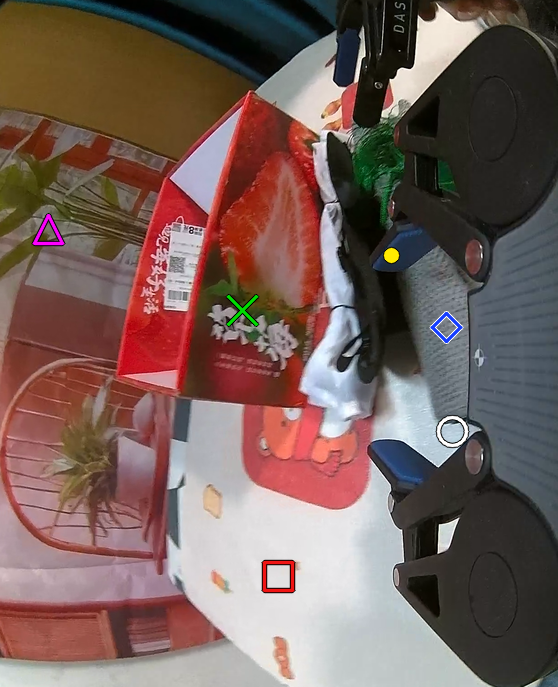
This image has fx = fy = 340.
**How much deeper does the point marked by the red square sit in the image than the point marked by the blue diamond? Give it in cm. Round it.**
12 cm

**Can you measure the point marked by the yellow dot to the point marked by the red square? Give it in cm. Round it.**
33 cm

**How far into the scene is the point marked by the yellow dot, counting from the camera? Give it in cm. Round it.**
11 cm

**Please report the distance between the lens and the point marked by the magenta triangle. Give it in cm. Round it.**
55 cm

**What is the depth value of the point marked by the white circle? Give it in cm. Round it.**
20 cm

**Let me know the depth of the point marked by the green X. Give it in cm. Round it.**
27 cm

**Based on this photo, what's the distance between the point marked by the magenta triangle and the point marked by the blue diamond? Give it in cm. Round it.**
72 cm

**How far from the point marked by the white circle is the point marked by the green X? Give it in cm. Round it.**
18 cm

